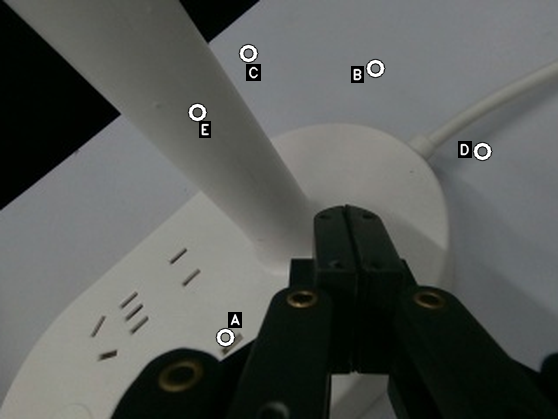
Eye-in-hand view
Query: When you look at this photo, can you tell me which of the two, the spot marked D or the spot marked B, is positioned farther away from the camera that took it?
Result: The spot marked B.
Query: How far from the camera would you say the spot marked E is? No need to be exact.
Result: 3 in.
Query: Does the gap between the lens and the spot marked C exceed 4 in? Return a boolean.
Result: True
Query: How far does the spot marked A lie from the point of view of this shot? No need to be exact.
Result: 5 in.
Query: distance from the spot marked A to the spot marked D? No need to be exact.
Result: 5 in.
